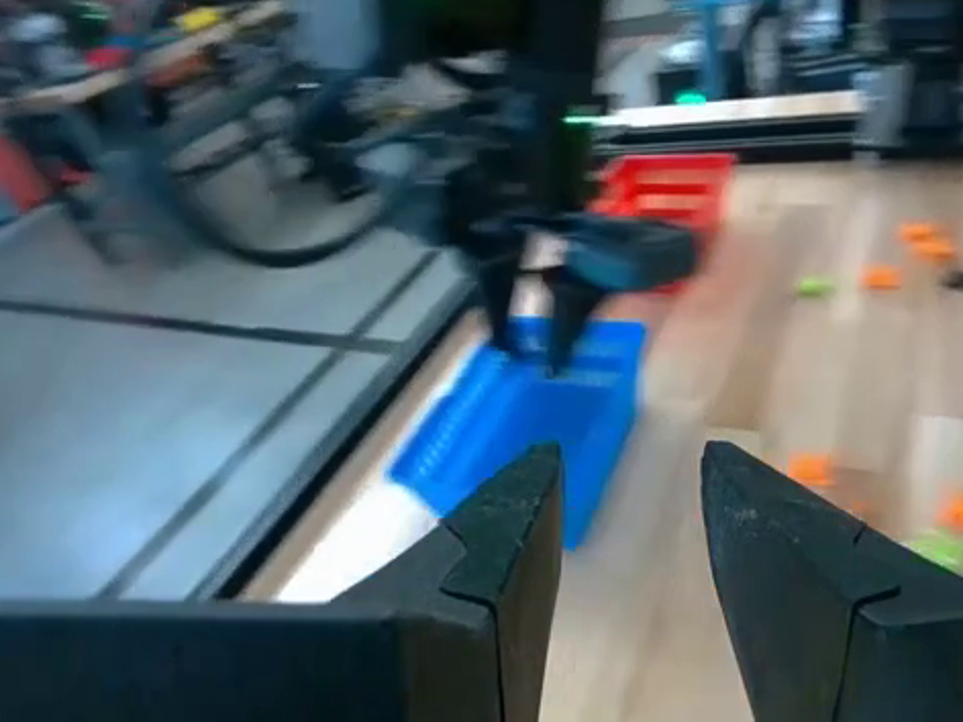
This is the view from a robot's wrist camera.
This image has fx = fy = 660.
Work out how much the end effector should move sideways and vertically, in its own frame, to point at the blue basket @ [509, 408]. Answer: left 61 mm / down 138 mm
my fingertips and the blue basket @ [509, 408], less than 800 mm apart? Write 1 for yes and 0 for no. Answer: 1
